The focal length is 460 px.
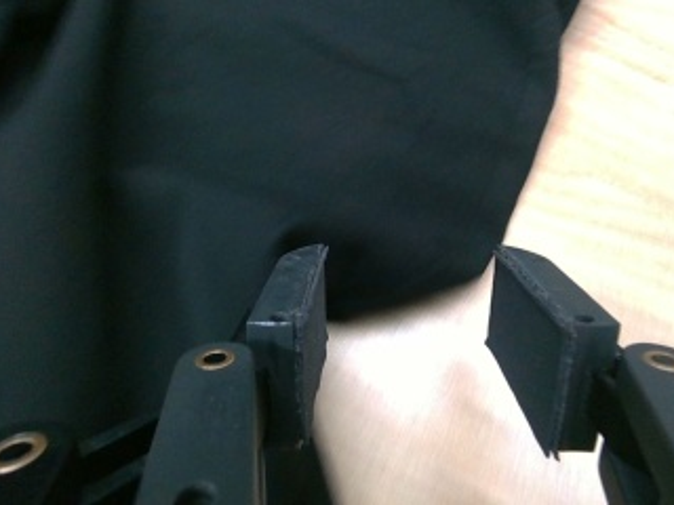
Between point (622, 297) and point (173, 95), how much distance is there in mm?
196

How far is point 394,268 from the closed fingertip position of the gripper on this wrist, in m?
0.05

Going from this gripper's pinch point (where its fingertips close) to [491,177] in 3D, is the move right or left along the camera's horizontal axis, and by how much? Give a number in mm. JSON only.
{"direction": "right", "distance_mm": 42}

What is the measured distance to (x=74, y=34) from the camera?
0.21 meters

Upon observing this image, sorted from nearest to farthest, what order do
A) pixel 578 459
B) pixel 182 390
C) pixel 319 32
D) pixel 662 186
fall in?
pixel 182 390
pixel 578 459
pixel 662 186
pixel 319 32

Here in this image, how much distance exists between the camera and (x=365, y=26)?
20.6cm

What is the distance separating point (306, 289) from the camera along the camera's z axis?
0.08 meters

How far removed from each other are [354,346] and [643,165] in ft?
0.42

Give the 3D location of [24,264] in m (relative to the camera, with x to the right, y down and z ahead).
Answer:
(-0.113, 0.004, 0.174)

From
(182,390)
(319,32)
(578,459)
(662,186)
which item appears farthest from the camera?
(319,32)

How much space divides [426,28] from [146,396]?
0.608 ft

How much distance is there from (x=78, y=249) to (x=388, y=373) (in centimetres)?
12.4

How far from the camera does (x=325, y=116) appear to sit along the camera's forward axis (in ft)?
0.62

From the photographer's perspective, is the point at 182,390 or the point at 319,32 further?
the point at 319,32

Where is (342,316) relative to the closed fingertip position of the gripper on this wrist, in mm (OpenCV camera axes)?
(-15, 15, 42)

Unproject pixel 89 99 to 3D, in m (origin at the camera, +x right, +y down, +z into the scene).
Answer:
(-0.106, -0.066, 0.204)

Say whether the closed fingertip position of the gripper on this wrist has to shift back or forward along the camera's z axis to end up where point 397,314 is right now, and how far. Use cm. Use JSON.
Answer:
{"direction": "forward", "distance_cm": 4.1}

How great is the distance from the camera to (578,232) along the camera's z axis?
0.16 metres

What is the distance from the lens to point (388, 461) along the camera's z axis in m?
0.13

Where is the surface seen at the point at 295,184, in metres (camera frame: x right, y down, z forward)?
(-0.015, -0.026, 0.179)

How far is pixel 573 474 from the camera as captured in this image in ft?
0.41

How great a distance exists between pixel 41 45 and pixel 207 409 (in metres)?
0.24

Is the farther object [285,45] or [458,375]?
[285,45]

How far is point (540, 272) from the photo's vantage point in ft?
0.29

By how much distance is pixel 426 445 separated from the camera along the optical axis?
133 millimetres

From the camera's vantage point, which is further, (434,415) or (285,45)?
(285,45)

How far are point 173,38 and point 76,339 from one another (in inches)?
5.53
